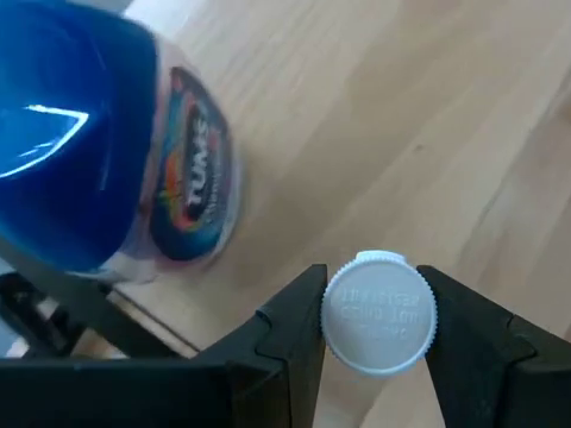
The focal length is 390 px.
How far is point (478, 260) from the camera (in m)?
0.293
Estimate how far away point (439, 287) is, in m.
0.089
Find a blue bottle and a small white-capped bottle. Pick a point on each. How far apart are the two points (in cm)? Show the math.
Blue bottle: pixel (73, 142), depth ≈ 7.9 cm
Small white-capped bottle: pixel (377, 312), depth ≈ 8.6 cm
Difference in the image plane ≈ 7.4 cm
Depth difference = 8.6 − 7.9 = 0.7 cm
Total distance = √(difference in the image plane² + depth difference²) = √(7.4² + 0.7²) = 7.4 cm
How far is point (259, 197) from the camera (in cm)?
16.4
